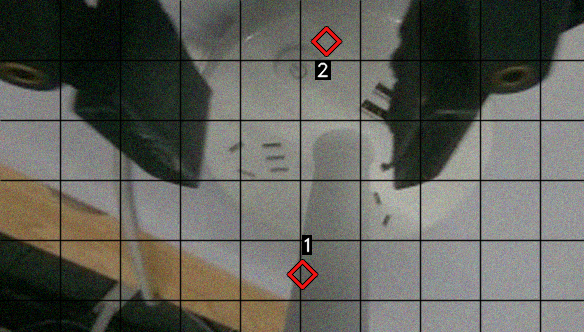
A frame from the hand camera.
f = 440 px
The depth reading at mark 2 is 14cm.
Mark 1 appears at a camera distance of 12cm.
